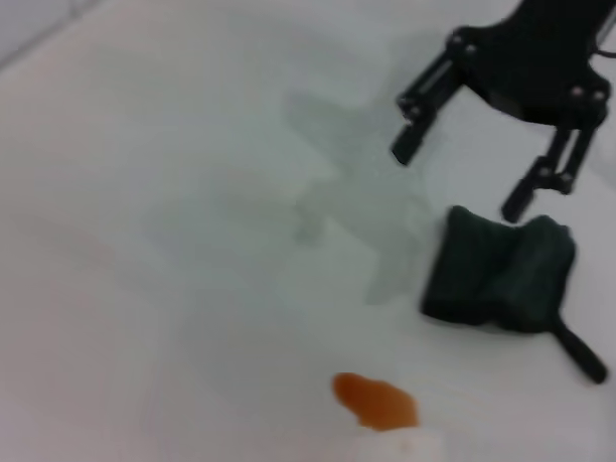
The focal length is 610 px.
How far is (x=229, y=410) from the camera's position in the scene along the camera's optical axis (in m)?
0.34

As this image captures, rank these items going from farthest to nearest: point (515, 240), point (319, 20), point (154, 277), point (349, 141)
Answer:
1. point (319, 20)
2. point (349, 141)
3. point (515, 240)
4. point (154, 277)

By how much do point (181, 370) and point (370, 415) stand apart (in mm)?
112

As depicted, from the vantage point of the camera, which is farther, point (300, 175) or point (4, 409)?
point (300, 175)

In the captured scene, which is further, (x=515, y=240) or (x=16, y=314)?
(x=515, y=240)

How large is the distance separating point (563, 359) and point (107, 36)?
1.441 feet

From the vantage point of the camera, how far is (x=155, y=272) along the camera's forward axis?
1.266ft

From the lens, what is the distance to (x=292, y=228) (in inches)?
17.10

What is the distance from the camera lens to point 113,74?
1.632ft

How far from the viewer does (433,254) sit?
0.45 m

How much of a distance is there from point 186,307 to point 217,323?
0.02 metres

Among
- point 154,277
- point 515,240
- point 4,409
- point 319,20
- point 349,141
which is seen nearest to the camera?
point 4,409

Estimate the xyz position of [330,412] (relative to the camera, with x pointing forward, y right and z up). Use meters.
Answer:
(0.353, 0.013, -0.104)

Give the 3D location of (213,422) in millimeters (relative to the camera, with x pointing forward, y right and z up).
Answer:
(334, -51, -104)

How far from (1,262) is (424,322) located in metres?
0.27

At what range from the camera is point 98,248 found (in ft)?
1.27

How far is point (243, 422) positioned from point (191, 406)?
1.16 inches

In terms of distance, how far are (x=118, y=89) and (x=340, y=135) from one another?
18.2 cm

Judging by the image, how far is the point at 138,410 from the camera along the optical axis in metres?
0.33

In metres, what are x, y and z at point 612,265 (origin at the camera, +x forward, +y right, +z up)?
(0.484, 0.236, -0.027)

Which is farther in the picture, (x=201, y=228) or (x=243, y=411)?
(x=201, y=228)

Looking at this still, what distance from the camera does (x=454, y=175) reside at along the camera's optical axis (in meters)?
0.51

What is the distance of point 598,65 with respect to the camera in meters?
0.68
